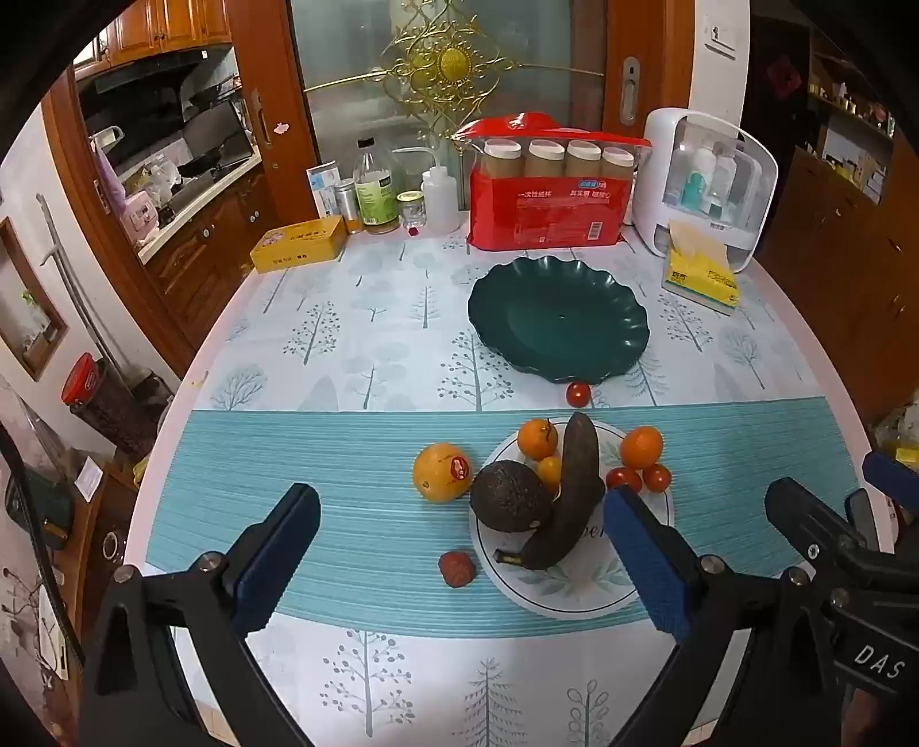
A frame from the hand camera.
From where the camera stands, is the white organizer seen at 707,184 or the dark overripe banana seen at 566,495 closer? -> the dark overripe banana
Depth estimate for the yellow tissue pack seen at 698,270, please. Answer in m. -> 0.446 meters
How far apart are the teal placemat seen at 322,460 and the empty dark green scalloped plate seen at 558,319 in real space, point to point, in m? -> 0.339 meters
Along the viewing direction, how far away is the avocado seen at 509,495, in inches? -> 10.4 inches
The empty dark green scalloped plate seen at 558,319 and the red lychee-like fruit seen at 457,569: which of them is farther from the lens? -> the empty dark green scalloped plate
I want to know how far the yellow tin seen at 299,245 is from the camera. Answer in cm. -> 56.9 centimeters
